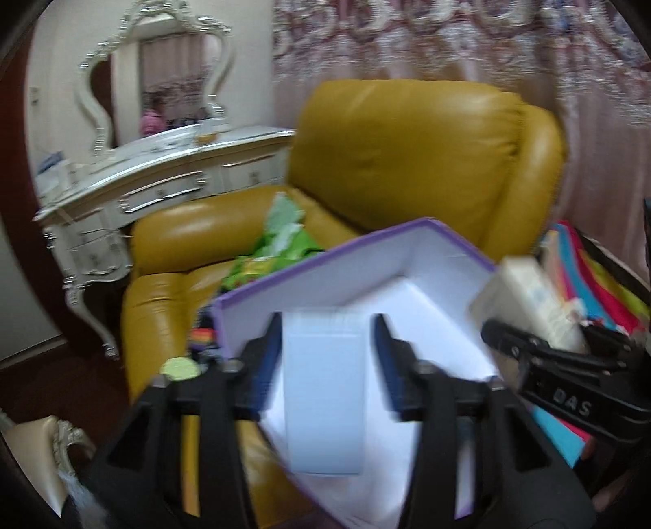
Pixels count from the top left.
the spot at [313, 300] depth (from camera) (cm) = 24.2
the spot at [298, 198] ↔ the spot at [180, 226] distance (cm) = 32.7
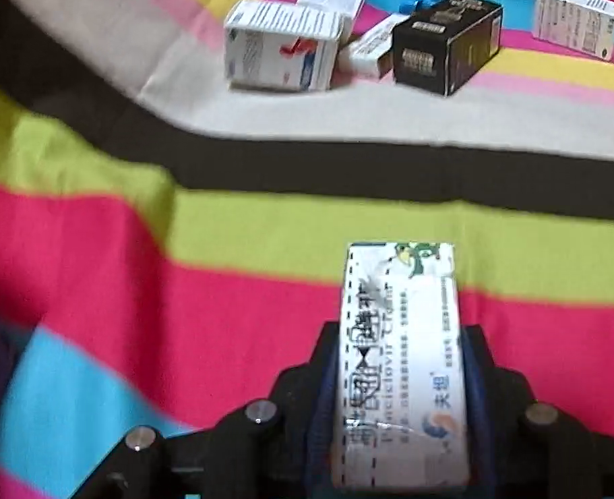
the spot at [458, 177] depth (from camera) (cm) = 16.3
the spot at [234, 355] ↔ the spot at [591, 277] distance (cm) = 12.8
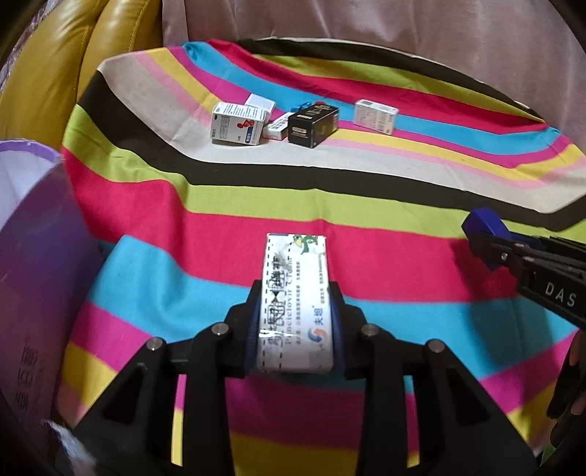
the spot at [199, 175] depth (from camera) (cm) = 21.4
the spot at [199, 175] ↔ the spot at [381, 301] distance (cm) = 20.3
